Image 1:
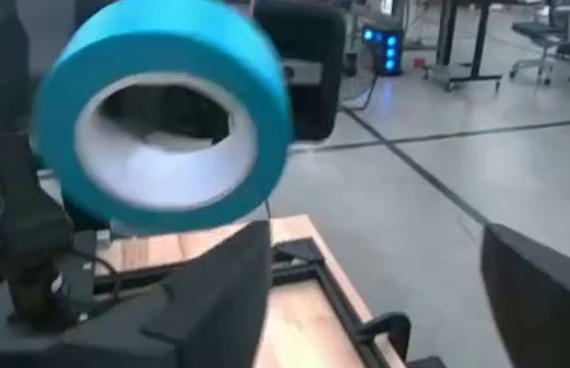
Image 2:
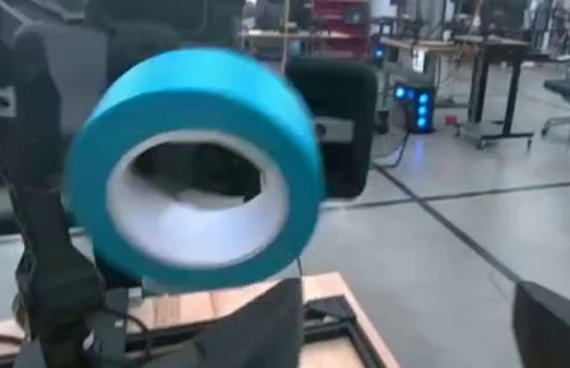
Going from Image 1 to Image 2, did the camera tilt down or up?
up
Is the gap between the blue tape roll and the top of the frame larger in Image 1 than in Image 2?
no
